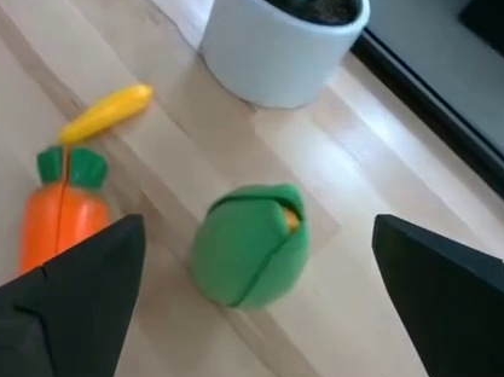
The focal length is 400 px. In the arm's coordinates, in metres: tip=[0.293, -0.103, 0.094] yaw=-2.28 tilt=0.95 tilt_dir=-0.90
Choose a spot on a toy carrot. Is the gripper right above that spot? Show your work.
Toy carrot: at (68, 213)
Going straight down, the gripper lands at: (215, 292)
Offset right in the picture ≈ -0.065 m
Offset up in the picture ≈ 0.028 m
Picture right, in the arm's axes = (cos(yaw), sin(yaw)) = (cos(-2.28), sin(-2.28)) = (-0.651, -0.759)
Picture up, in the arm's axes = (-sin(yaw), cos(yaw)) = (0.759, -0.651)
Move = offset right × picture right + offset up × picture up = -0.065 × (-0.651, -0.759) + 0.028 × (0.759, -0.651) = (0.064, 0.031) m
Goal = tip + move = (0.293, -0.103) + (0.064, 0.031) = (0.357, -0.072) m
Length of the move = √(0.064² + 0.031²) = 0.071 m
Lined up (within 0.02 m)? 0.071 ≥ 0.02, so no
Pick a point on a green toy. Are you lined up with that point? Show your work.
Green toy: at (250, 248)
Going straight down, the gripper lands at: (215, 292)
Offset right in the picture ≈ 0.006 m
Offset up in the picture ≈ 0.009 m
Picture right, in the arm's axes = (cos(yaw), sin(yaw)) = (cos(-2.28), sin(-2.28)) = (-0.651, -0.759)
Picture up, in the arm's axes = (-sin(yaw), cos(yaw)) = (0.759, -0.651)
Move = offset right × picture right + offset up × picture up = 0.006 × (-0.651, -0.759) + 0.009 × (0.759, -0.651) = (0.003, -0.010) m
Goal = tip + move = (0.293, -0.103) + (0.003, -0.010) = (0.296, -0.113) m
Length of the move = √(0.003² + (-0.010)²) = 0.010 m
Lined up (within 0.02 m)? 0.010 < 0.02, so yes
